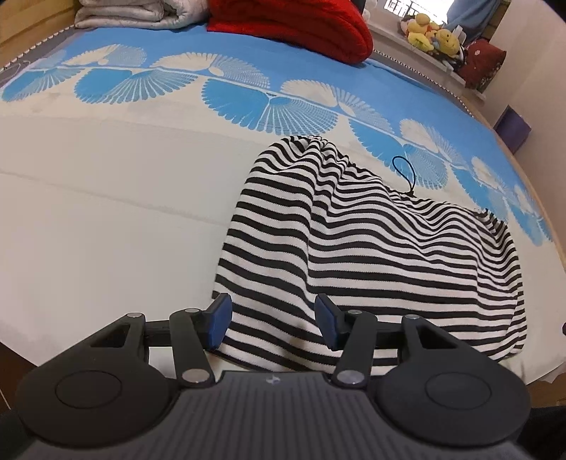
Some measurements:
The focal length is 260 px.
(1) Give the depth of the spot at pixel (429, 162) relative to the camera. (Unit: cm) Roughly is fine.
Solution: Close to 49 cm.
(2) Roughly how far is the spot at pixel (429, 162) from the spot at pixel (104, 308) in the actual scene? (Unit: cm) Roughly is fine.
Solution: Somewhere around 62 cm.
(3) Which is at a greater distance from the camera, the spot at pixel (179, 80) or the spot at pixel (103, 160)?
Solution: The spot at pixel (179, 80) lies farther out.
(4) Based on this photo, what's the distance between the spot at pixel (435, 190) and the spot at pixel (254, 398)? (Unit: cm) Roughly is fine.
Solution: The distance is about 51 cm.
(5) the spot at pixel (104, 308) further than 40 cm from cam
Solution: Nope
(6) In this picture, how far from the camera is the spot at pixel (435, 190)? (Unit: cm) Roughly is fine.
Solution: I'd say 43 cm.
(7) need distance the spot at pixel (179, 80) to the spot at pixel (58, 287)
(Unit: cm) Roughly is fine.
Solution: I get 41 cm.
